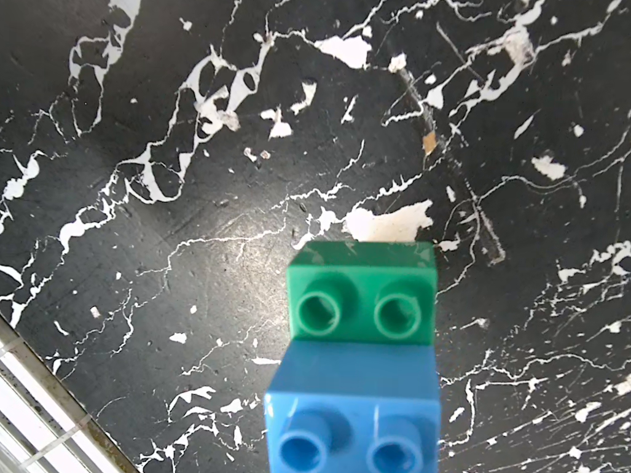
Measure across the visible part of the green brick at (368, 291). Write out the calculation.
Real size ≈ 3.1 cm
Edges: (287, 288), (435, 294)
Apparent size = √((435 − 287)² + (294 − 288)²) = 148 px
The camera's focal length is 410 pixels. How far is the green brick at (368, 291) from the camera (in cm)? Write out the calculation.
Distance from the camera = focal length × real size / apparent size = 410 × 3.1 / 148 = 8.6 cm
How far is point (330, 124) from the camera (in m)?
0.184
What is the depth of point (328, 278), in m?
0.087
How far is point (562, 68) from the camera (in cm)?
16.8
